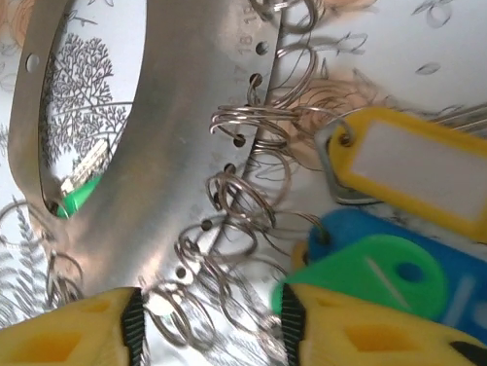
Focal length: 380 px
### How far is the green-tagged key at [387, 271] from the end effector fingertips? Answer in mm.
42

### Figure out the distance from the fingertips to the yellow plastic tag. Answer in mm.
64

